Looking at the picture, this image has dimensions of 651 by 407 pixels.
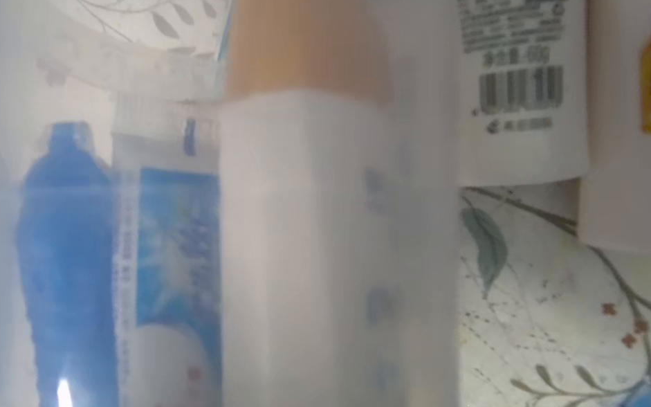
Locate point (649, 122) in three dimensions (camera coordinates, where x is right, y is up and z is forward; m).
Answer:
(0.078, 0.018, 0.138)

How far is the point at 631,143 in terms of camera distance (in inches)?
5.51

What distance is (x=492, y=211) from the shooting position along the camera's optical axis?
0.163 metres

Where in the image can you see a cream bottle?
(299, 246)

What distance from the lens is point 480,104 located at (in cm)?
14.1

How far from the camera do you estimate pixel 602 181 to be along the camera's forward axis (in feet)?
0.467

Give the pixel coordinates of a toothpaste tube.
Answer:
(176, 281)

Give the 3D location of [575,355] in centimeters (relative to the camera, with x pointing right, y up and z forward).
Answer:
(7.6, -4.6, 16.8)

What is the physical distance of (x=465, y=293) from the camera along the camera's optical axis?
16.6 cm

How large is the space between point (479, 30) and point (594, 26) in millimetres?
26

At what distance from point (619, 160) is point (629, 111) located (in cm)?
1.2

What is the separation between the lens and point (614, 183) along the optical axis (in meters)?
0.143

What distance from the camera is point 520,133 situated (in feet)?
0.452

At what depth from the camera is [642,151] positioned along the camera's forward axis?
5.51 inches

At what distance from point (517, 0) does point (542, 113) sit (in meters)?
0.028

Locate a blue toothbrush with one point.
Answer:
[68, 261]

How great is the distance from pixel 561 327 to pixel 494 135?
0.219 feet
